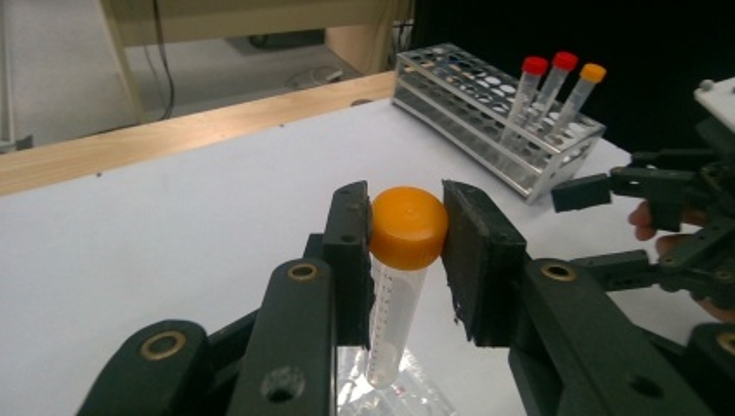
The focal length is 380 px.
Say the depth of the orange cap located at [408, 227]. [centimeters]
About 9.8 centimeters.
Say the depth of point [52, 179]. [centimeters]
About 38.3 centimeters.
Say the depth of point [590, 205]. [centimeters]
About 29.0 centimeters.
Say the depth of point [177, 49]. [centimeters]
About 208.8 centimeters.
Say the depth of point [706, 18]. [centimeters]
About 76.5 centimeters.
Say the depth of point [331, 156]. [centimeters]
About 43.4 centimeters.
